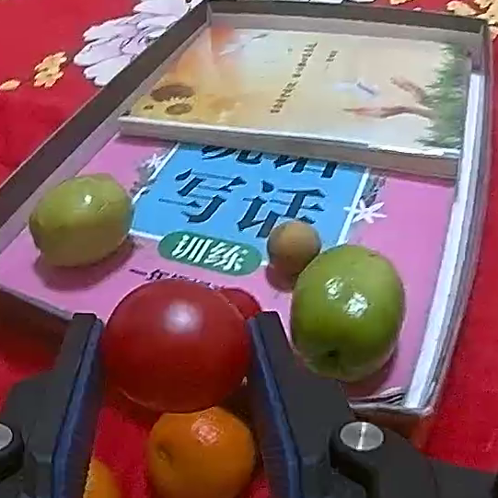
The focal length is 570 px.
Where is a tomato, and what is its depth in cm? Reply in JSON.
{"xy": [177, 346], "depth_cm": 10.5}
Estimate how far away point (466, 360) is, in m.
0.189
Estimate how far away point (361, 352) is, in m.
0.178
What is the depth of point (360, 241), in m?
0.250
